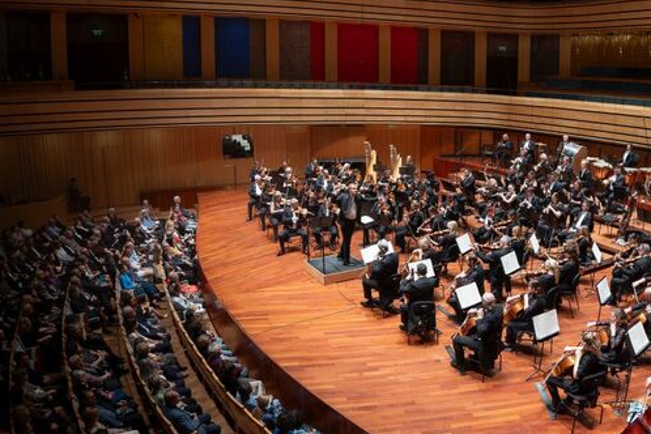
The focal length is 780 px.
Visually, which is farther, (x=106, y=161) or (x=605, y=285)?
(x=106, y=161)

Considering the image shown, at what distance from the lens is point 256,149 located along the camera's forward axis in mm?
19708

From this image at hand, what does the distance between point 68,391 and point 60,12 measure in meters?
12.1

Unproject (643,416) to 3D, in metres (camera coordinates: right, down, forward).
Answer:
(2.52, 1.57, 6.06)

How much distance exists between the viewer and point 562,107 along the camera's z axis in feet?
58.3

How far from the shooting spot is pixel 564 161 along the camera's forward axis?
13.4 metres

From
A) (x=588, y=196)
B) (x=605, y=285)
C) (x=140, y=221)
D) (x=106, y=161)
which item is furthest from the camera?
(x=106, y=161)

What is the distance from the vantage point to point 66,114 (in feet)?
53.9

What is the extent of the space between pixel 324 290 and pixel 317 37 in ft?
36.2

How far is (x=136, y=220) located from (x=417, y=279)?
900cm

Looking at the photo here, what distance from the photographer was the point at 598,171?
15122 mm

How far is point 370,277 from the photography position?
9.71 metres

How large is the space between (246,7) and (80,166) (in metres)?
5.36

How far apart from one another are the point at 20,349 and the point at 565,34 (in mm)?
17034

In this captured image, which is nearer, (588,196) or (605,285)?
(605,285)

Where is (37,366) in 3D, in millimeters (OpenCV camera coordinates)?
(-2928, 1518, 8215)

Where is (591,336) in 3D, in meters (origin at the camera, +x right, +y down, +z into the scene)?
(2.33, 1.04, 6.69)

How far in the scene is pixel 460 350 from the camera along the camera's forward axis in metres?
7.92

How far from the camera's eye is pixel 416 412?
7.15 metres

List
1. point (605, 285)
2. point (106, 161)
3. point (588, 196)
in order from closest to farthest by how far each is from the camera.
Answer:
point (605, 285) < point (588, 196) < point (106, 161)

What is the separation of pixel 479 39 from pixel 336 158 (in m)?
5.48

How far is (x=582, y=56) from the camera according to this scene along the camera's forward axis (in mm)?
20614
